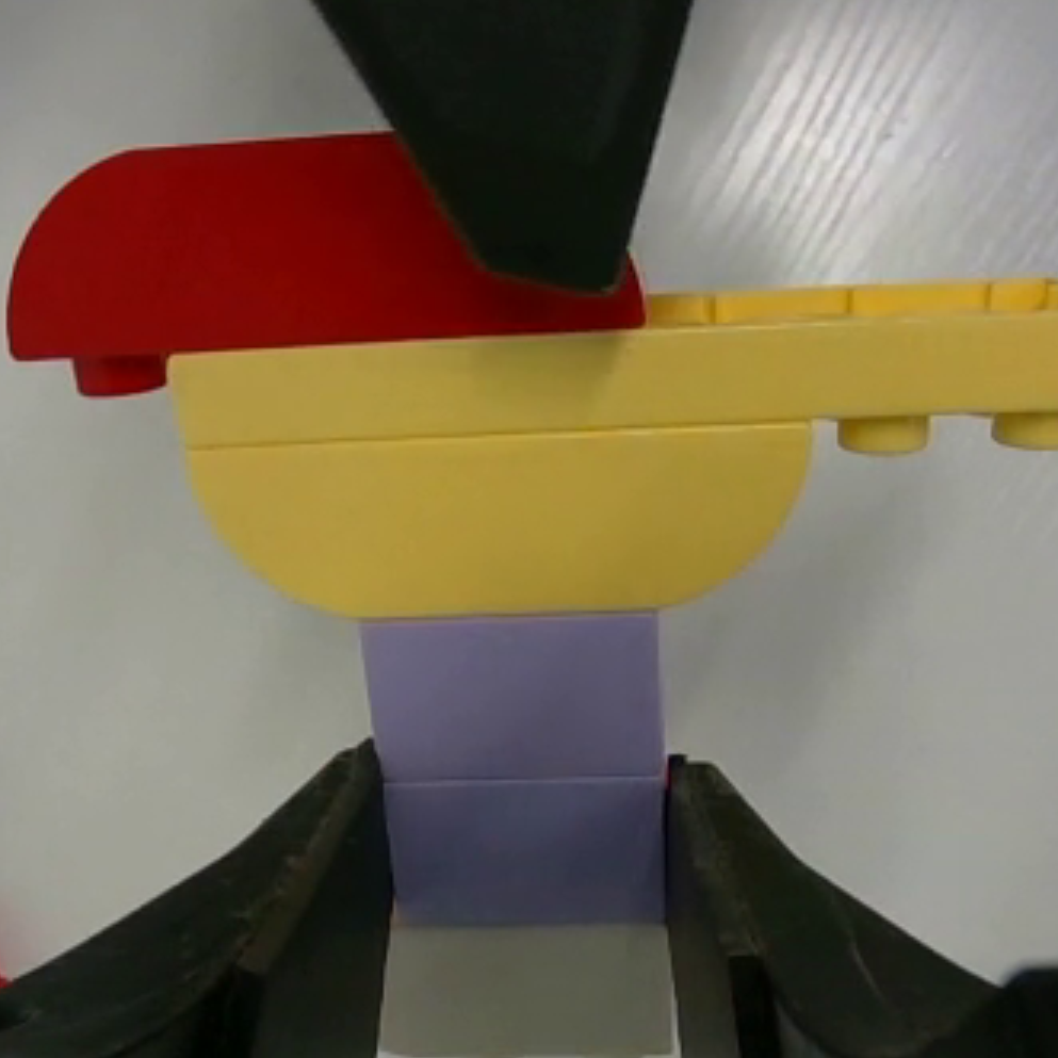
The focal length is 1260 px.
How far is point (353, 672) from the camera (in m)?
0.266
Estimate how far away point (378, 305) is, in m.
0.118
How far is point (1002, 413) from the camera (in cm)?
12.2
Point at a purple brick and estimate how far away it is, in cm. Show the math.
Location: (529, 695)
Edge pixels: (373, 700), (660, 696)
Size in the image = sqrt((660 - 373)^2 + (700 - 696)^2) = 287 px
True size ≈ 3.1 cm
Distance from the camera = focal length * true size / size in the image = 1260 * 3.1 / 287 = 13.6 cm
